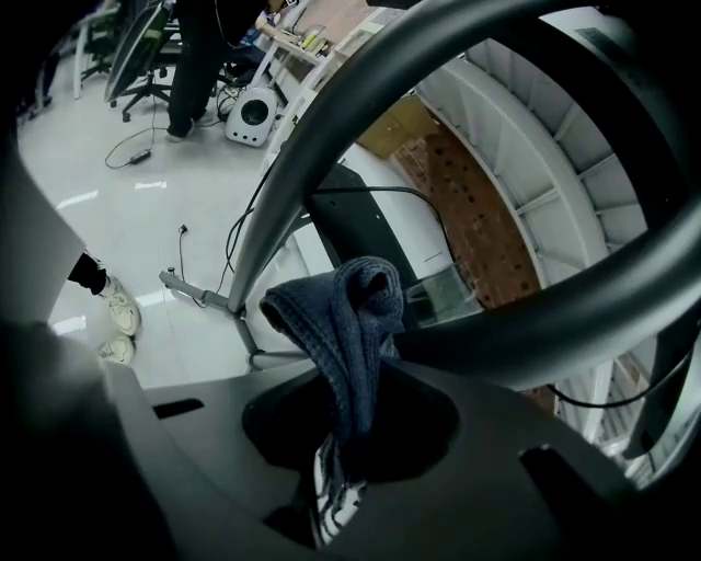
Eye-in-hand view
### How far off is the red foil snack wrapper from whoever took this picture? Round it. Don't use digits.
Red foil snack wrapper not found.

### Give me the depth of the cloth. Round it. Don't use digits.
Eight centimetres.

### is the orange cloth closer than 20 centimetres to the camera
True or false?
Orange cloth not found.

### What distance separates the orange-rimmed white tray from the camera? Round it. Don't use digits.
No orange-rimmed white tray visible.

### What's the range from the camera to the surface at (462, 252)? Round it. Don't use digits.
Eighty-eight centimetres.

